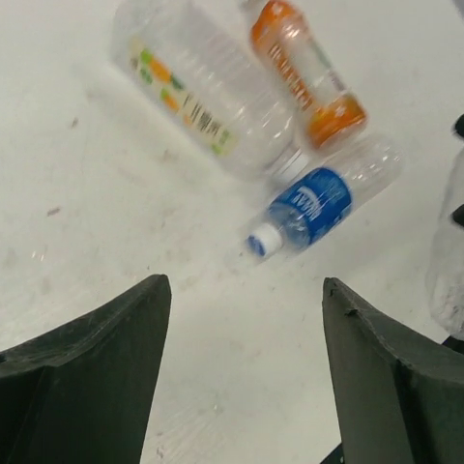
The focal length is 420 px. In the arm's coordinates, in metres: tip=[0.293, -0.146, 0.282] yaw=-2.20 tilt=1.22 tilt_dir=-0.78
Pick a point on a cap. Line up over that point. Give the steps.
Cap: at (266, 241)
Spot straight below the gripper: (144, 335)
Error right in the picture ≈ 0.106 m
Error up in the picture ≈ 0.094 m
Picture right, in the arm's axes = (cos(yaw), sin(yaw)) = (cos(-2.20), sin(-2.20)) = (-0.589, -0.808)
Picture up, in the arm's axes = (-sin(yaw), cos(yaw)) = (0.808, -0.589)
Move = error right * picture right + error up * picture up = 0.106 * (-0.589, -0.808) + 0.094 * (0.808, -0.589) = (0.014, -0.141) m
New position = tip + move = (0.293, -0.146) + (0.014, -0.141) = (0.307, -0.287) m
Length of the move = sqrt(0.014^2 + (-0.141)^2) = 0.142 m
Lined up already (within 0.02 m)? 0.142 >= 0.02, so no
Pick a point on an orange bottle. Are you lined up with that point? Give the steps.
Orange bottle: at (286, 47)
Spot straight below the gripper: (144, 335)
Error right in the picture ≈ 0.120 m
Error up in the picture ≈ 0.318 m
Picture right, in the arm's axes = (cos(yaw), sin(yaw)) = (cos(-2.20), sin(-2.20)) = (-0.589, -0.808)
Picture up, in the arm's axes = (-sin(yaw), cos(yaw)) = (0.808, -0.589)
Move = error right * picture right + error up * picture up = 0.120 * (-0.589, -0.808) + 0.318 * (0.808, -0.589) = (0.186, -0.284) m
New position = tip + move = (0.293, -0.146) + (0.186, -0.284) = (0.479, -0.430) m
Length of the move = sqrt(0.186^2 + (-0.284)^2) = 0.339 m
Lined up (within 0.02 m)? 0.339 >= 0.02, so no
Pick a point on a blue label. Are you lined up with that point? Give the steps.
Blue label: at (317, 195)
Spot straight below the gripper: (144, 335)
Error right in the picture ≈ 0.149 m
Error up in the picture ≈ 0.139 m
Picture right, in the arm's axes = (cos(yaw), sin(yaw)) = (cos(-2.20), sin(-2.20)) = (-0.589, -0.808)
Picture up, in the arm's axes = (-sin(yaw), cos(yaw)) = (0.808, -0.589)
Move = error right * picture right + error up * picture up = 0.149 * (-0.589, -0.808) + 0.139 * (0.808, -0.589) = (0.025, -0.202) m
New position = tip + move = (0.293, -0.146) + (0.025, -0.202) = (0.318, -0.348) m
Length of the move = sqrt(0.025^2 + (-0.202)^2) = 0.204 m
Lined up (within 0.02 m)? 0.204 >= 0.02, so no
